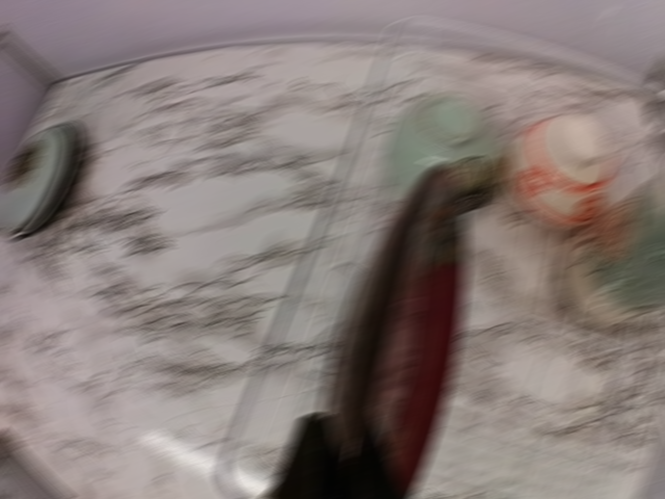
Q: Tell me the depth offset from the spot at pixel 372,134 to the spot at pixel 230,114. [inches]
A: 2.3
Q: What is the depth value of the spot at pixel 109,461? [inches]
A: 12.9
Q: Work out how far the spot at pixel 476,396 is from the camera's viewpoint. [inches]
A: 10.8
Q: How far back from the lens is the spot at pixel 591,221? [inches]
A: 10.1
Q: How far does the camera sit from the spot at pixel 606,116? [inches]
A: 12.4
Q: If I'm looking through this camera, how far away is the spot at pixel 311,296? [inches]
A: 13.2
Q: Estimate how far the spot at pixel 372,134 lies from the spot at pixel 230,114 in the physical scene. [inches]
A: 7.5
